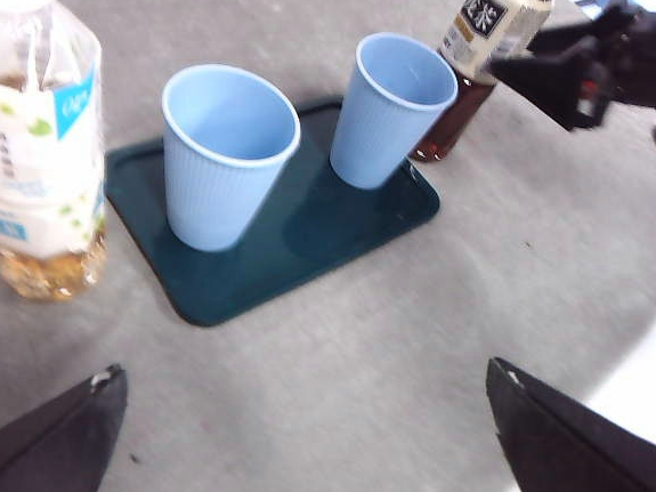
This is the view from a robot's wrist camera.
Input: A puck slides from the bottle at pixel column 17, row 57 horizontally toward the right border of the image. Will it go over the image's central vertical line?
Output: yes
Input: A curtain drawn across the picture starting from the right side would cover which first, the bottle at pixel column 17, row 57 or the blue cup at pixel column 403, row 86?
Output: the blue cup
